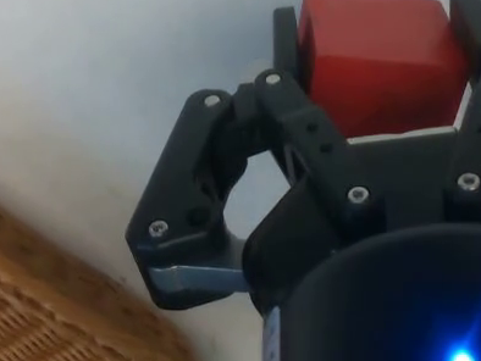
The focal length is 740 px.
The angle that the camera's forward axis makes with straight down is 40 deg.
